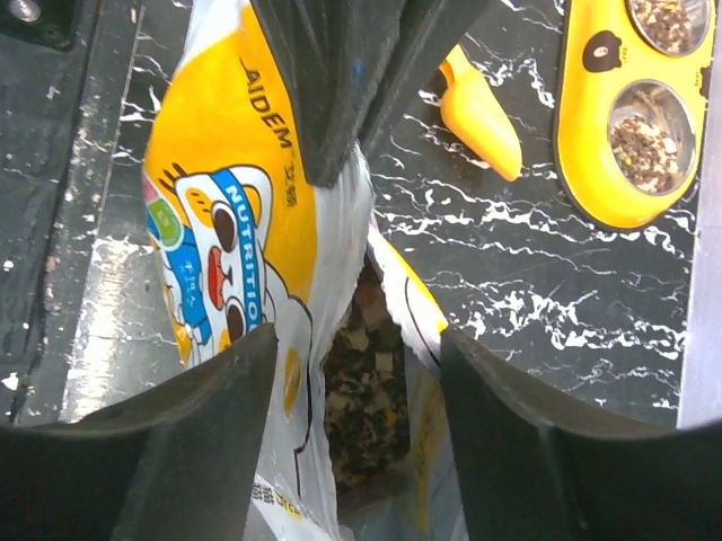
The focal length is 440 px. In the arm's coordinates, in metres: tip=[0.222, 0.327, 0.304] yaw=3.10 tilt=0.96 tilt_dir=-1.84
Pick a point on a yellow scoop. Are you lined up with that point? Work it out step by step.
Yellow scoop: pixel (472, 113)
Going straight down, the gripper lands at: (265, 313)
Offset right in the image ≈ 0.190 m
Offset up in the image ≈ 0.198 m
Image right, in the arm's axes = (cos(yaw), sin(yaw)) = (cos(3.10), sin(3.10)) = (-0.999, 0.042)
Image up, in the arm's axes = (-sin(yaw), cos(yaw)) = (-0.042, -0.999)
Move = offset right * image right + offset up * image up = 0.190 * (-0.999, 0.042) + 0.198 * (-0.042, -0.999) = (-0.198, -0.190) m
Goal = tip + move = (0.222, 0.327) + (-0.198, -0.190) = (0.024, 0.137) m
Length of the move = sqrt((-0.198)^2 + (-0.190)^2) = 0.274 m
Lined up (within 0.02 m)? 0.274 >= 0.02, so no
